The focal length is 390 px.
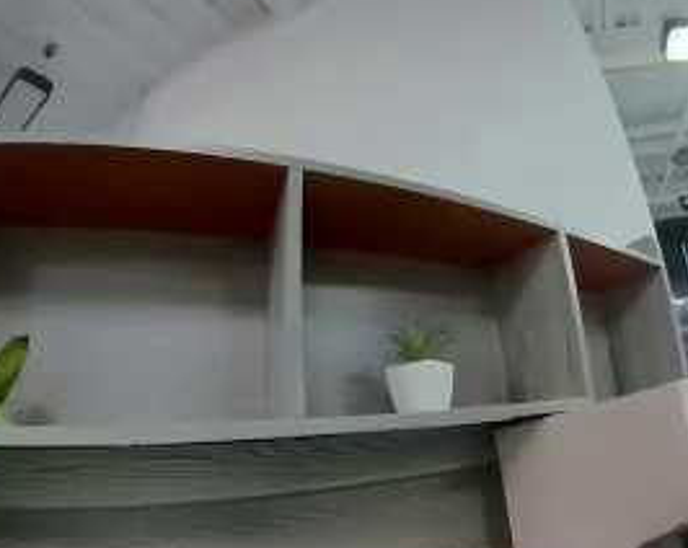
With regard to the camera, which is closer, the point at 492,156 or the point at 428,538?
the point at 428,538

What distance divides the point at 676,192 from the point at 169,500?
352.0cm

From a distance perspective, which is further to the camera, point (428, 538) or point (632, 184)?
point (632, 184)

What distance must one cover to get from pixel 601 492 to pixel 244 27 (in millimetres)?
2228

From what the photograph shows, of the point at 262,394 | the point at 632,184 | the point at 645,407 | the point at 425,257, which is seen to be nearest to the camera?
the point at 645,407

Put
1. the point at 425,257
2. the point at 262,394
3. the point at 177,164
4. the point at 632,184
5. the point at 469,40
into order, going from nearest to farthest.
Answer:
1. the point at 177,164
2. the point at 262,394
3. the point at 425,257
4. the point at 632,184
5. the point at 469,40

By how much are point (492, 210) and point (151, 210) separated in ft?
1.113

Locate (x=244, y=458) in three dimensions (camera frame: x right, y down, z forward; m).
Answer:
(-0.099, 0.165, 0.340)

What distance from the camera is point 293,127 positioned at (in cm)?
130.4

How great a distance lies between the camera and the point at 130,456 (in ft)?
1.032

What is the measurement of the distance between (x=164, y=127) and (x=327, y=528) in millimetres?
1973

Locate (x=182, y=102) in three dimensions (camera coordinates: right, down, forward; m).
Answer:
(-0.772, -0.817, 1.869)

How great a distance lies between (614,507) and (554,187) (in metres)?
0.710

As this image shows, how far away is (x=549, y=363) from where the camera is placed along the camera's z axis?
0.407m

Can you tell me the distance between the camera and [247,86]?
158.2cm

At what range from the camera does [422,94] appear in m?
1.069

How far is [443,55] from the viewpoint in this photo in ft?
3.586

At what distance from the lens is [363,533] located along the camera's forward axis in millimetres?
347

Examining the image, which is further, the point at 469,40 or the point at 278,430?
the point at 469,40

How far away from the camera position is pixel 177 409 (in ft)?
1.185

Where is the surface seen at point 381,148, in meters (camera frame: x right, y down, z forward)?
(0.092, -0.339, 1.067)

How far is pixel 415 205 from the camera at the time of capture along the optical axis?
1.290 ft

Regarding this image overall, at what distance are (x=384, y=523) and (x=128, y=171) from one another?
0.410 meters
